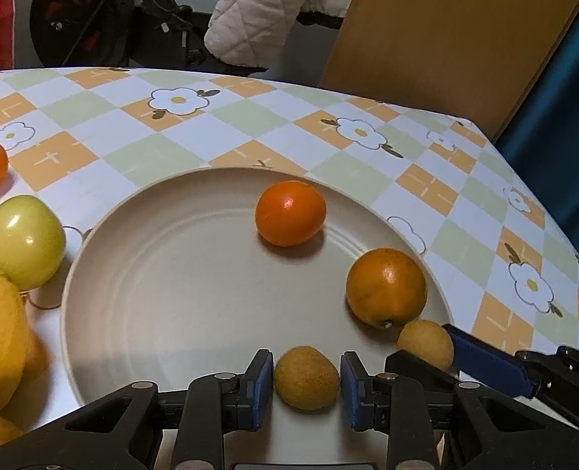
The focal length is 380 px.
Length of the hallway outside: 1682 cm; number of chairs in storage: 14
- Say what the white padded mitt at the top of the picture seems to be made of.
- Quilted fabric
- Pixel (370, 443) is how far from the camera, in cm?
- 15.2 centimeters
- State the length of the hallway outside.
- 1682 cm
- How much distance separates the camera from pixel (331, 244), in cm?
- 23.1 centimeters
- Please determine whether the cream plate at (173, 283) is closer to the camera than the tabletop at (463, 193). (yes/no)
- yes
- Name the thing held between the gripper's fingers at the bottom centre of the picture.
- A small round orange fruit
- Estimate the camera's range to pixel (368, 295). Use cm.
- 17.9 centimeters
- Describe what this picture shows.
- A black gripper holds a small round yellowish-orange object over a large cream dish with other round orange objects in it, on a table covered with a checked, flowered cloth.
